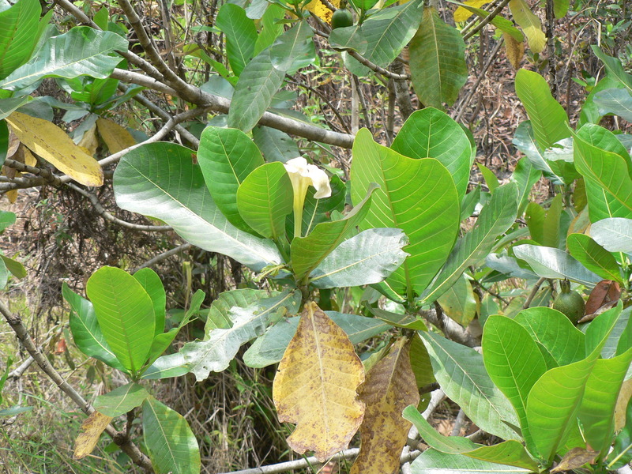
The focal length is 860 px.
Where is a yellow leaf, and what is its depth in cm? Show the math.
Position in the image: (318, 385)
Opposite edges: (315, 303), (321, 460)
Size in pixels = sqrt((321 - 315)**2 + (460 - 303)**2) = 157 px
True size ~ 18.2 cm
Depth = focal length * true size / size in pixels = 860 * 18.2 / 157 = 99.7 cm
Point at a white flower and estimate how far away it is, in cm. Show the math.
Position in the image: (302, 184)
Opposite edges: (299, 236), (306, 160)
Size in pixels = sqrt((306 - 299)**2 + (236 - 160)**2) = 76 px
True size ~ 9.3 cm
Depth = focal length * true size / size in pixels = 860 * 9.3 / 76 = 105.2 cm
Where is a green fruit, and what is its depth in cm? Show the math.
Position in the image: (569, 302)
Opposite edges: (560, 282), (577, 320)
Size in pixels = sqrt((577 - 560)**2 + (320 - 282)**2) = 42 px
True size ~ 6.1 cm
Depth = focal length * true size / size in pixels = 860 * 6.1 / 42 = 124.9 cm
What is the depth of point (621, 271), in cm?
120.7
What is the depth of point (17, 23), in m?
1.248
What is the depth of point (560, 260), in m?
1.209
